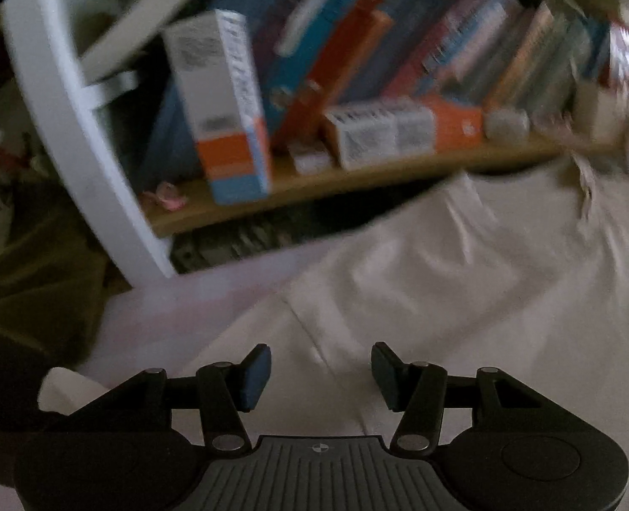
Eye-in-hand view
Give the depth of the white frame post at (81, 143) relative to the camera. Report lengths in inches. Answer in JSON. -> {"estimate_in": 6.4}
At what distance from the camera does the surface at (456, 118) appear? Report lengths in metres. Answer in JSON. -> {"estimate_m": 0.240}
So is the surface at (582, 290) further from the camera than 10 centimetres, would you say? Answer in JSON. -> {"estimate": true}
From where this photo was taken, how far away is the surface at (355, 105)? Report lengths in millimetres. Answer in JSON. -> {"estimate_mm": 263}
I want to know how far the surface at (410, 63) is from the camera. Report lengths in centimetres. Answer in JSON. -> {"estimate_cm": 24.7}
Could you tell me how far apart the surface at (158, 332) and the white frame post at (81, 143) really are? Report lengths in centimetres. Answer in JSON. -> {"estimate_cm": 14.7}
